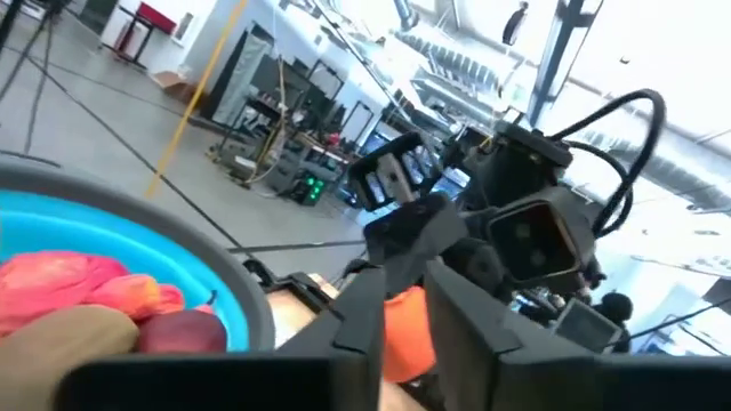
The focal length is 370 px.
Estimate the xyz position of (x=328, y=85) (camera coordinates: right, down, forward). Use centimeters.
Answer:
(-58.2, -181.1, 537.2)

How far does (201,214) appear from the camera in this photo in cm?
310.7

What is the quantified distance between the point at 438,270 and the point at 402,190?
0.136 meters

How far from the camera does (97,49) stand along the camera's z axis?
5.589 m

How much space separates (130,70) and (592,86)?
6.529 meters

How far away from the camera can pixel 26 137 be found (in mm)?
2490

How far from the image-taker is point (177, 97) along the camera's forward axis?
5.934 meters

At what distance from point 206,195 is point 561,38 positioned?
312.3cm

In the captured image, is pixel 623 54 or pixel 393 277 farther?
pixel 623 54

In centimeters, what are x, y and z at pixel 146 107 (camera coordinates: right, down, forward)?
(-294.7, -135.2, 487.4)

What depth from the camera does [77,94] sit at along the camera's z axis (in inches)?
148.95

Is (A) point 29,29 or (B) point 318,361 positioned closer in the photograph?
(B) point 318,361

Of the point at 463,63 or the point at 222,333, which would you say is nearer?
the point at 222,333

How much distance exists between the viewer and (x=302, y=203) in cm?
526.8

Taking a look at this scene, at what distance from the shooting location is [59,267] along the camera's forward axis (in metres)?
0.206

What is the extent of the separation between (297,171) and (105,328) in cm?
515.9

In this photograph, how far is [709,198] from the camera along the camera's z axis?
3686mm
